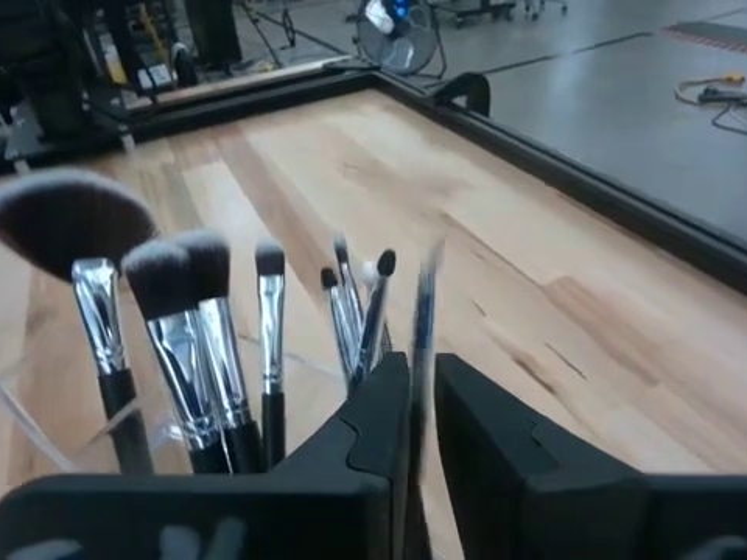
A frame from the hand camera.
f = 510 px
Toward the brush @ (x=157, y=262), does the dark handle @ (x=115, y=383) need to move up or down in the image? Up
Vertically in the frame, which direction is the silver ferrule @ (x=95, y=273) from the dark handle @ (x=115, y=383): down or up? Up
